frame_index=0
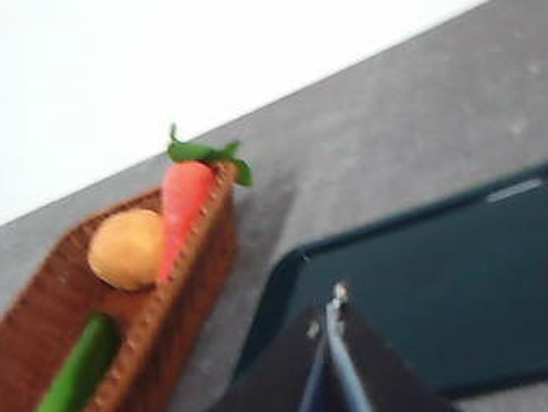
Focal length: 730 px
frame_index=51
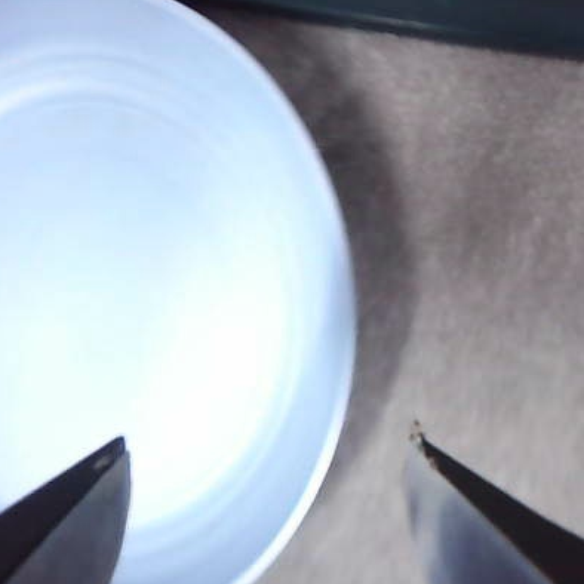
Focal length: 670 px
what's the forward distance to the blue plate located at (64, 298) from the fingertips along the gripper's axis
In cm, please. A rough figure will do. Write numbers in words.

eleven centimetres

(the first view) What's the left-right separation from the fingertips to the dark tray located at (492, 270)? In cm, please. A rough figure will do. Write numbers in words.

right nine centimetres

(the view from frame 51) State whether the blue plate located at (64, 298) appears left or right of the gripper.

left

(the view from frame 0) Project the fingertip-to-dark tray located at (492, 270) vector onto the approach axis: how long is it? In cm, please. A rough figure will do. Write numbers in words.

twenty-six centimetres

